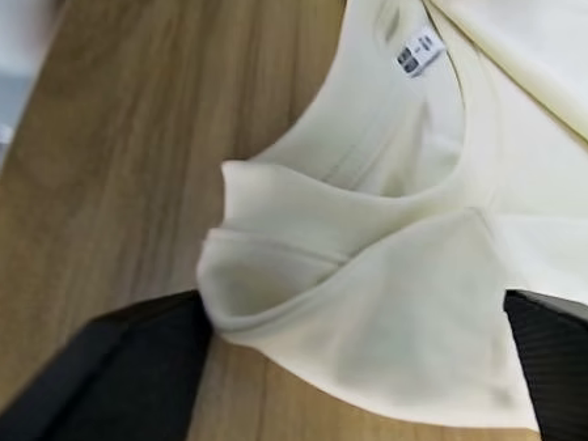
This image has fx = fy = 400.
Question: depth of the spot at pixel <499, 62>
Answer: approx. 17.0 centimetres

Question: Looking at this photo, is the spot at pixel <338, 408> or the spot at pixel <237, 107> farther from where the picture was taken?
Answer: the spot at pixel <237, 107>

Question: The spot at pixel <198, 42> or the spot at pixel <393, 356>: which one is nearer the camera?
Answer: the spot at pixel <393, 356>

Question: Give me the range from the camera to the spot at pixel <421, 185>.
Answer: approx. 12.8 centimetres

